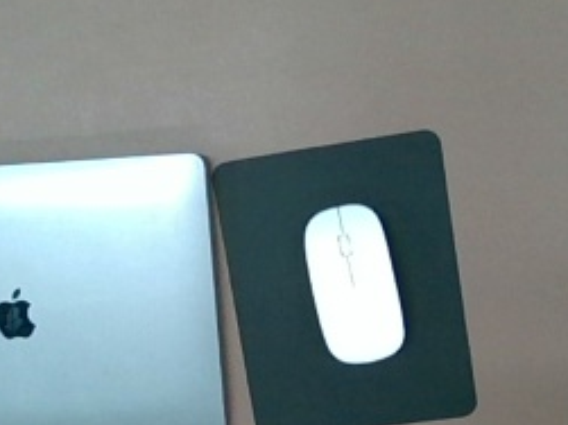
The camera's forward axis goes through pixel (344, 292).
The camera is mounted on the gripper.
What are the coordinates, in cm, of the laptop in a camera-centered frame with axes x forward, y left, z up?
(64.3, 24.7, -1.0)
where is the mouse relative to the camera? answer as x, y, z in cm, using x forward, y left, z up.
(61.4, -0.4, 2.2)
